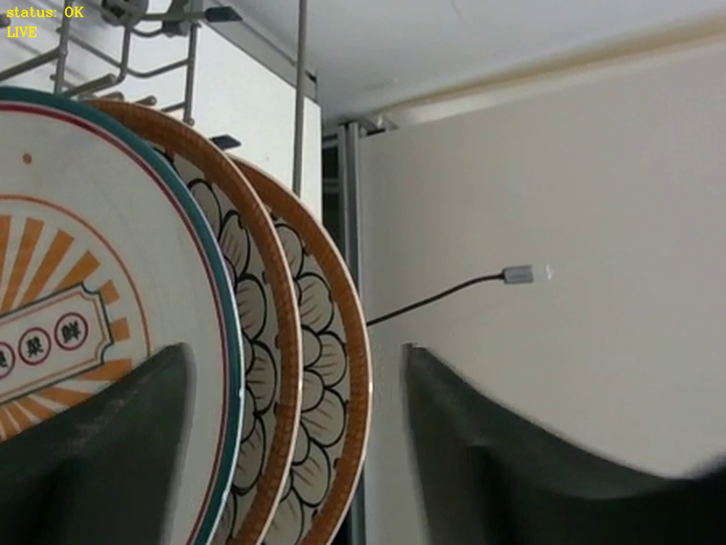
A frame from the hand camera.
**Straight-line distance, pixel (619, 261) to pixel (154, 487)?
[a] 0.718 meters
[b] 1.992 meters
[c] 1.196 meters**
a

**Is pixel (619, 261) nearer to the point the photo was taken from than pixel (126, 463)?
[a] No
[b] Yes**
a

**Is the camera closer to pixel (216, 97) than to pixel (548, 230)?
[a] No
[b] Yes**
b

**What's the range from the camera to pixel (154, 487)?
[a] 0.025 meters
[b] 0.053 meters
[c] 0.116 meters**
c

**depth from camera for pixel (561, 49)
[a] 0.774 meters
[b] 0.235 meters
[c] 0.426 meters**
a

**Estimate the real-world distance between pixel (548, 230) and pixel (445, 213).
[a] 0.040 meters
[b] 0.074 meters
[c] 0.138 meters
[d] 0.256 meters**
c

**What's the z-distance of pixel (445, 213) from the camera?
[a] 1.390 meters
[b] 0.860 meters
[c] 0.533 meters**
b

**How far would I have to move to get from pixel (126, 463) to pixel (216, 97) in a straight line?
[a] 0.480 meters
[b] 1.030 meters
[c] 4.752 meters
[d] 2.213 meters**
a

